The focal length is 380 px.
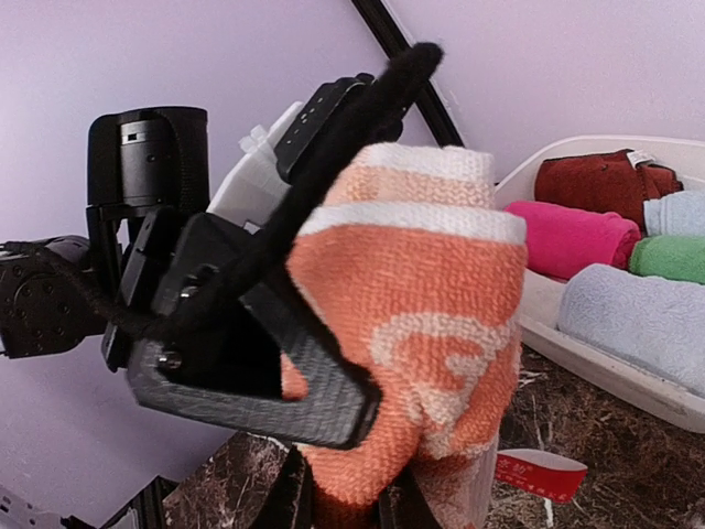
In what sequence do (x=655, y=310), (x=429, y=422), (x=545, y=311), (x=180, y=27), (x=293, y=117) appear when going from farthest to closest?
1. (x=180, y=27)
2. (x=545, y=311)
3. (x=655, y=310)
4. (x=293, y=117)
5. (x=429, y=422)

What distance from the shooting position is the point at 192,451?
49.6cm

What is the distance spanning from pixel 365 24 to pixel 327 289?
1.909ft

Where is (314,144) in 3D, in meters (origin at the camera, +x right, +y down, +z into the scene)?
(-0.010, -0.045, 0.136)

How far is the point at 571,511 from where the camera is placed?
190 millimetres

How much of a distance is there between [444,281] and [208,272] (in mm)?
70

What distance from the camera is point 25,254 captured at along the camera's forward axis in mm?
157

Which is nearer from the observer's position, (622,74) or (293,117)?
(293,117)

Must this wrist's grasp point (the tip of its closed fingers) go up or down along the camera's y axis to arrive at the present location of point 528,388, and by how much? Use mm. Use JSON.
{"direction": "down", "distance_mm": 56}

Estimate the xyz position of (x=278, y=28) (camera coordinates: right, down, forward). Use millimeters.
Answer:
(-90, -334, 455)

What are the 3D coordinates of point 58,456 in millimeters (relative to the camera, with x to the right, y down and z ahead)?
(-414, 280, 395)

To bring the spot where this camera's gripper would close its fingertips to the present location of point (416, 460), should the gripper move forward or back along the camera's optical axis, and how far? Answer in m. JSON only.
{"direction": "back", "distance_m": 0.019}

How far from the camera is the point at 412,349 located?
0.235 feet

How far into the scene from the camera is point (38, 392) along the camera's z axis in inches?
14.77

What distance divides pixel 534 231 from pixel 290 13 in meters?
0.44

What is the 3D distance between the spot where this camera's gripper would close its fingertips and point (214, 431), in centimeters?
49.8

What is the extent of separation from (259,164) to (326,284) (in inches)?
3.29

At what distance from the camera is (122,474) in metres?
0.45

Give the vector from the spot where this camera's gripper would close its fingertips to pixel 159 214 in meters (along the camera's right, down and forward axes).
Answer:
(-0.064, -0.070, 0.027)

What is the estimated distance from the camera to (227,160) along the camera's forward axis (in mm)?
459

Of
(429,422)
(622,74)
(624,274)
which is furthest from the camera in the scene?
(622,74)

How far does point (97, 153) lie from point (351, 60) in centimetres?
45.6

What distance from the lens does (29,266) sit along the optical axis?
0.497 feet

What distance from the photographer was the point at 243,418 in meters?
0.09

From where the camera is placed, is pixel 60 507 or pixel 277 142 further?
pixel 60 507

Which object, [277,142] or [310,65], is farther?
[310,65]

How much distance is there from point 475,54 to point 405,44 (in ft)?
0.41
